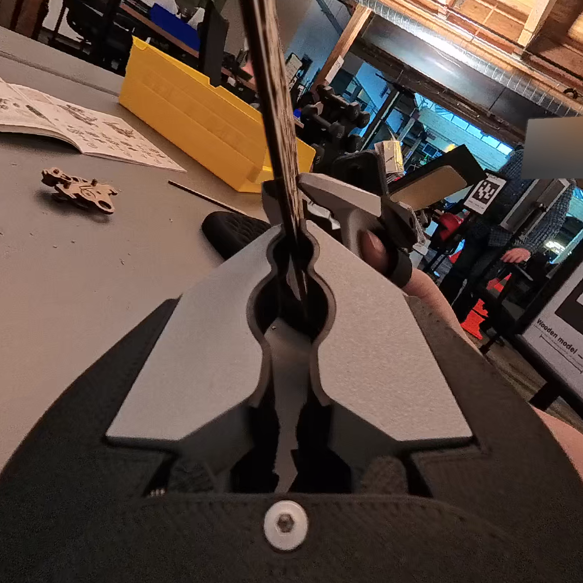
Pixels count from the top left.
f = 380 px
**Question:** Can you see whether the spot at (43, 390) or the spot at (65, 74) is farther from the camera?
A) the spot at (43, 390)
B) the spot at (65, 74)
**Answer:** B) the spot at (65, 74)

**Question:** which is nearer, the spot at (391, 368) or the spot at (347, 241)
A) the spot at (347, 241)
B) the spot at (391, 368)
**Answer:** B) the spot at (391, 368)

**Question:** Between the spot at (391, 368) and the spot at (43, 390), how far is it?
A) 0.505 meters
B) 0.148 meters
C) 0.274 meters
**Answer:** B) 0.148 meters

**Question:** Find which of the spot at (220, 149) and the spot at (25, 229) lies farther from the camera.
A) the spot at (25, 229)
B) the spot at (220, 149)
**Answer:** B) the spot at (220, 149)

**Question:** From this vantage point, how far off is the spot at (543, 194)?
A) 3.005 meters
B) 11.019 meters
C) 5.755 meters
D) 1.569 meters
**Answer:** D) 1.569 meters

